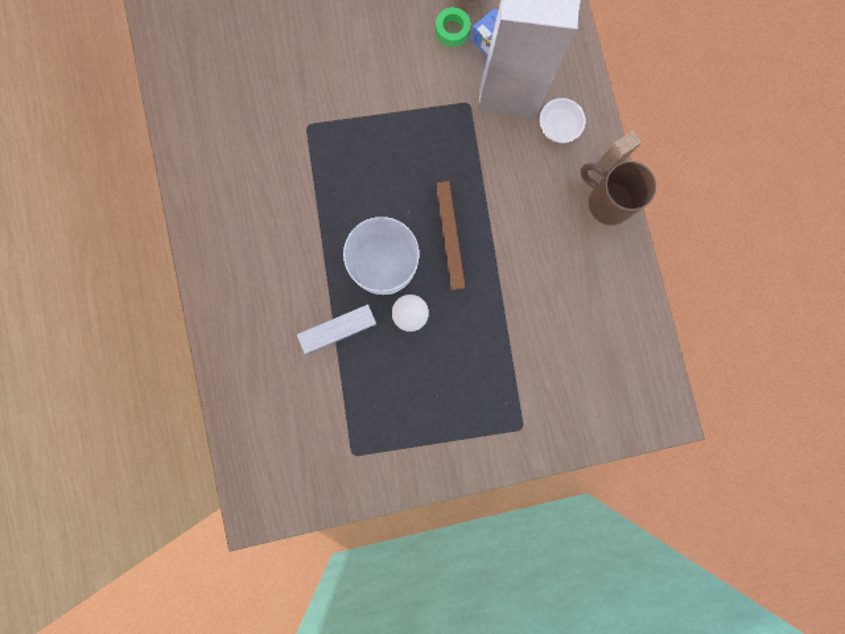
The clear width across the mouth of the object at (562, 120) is 0.06 metres.
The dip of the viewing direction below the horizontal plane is 84°.
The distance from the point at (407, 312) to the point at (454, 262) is 0.11 metres.
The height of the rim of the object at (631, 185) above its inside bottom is 0.09 metres.
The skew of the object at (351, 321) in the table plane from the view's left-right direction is 23°.
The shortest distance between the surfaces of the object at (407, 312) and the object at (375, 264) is 0.01 metres.
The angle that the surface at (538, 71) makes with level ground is 90°.
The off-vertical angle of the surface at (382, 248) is 90°.
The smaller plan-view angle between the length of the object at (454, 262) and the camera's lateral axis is 82°.
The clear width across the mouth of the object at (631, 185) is 0.07 metres.
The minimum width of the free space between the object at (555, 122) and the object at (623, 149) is 0.05 metres.
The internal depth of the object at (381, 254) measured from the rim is 0.08 metres.
